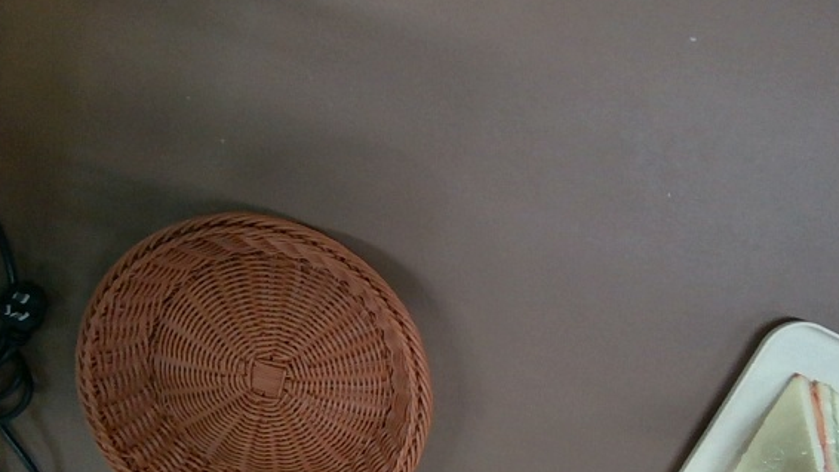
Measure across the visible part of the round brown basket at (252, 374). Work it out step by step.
Physical size ≈ 29.2 cm
Opposite edges: (91, 302), (418, 457)
Apparent size = √((418 − 91)² + (457 − 302)²) = 362 px
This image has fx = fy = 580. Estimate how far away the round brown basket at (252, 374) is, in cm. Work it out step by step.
Depth = focal length × physical size ÷ apparent size = 580 × 29.2 ÷ 362 = 46.8 cm
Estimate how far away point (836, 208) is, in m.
0.468
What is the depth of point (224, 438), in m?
0.522
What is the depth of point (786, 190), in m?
0.466
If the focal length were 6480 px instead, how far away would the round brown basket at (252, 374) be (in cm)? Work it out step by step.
Depth = focal length × physical size ÷ apparent size = 6480 × 29.2 ÷ 362 = 522.7 cm
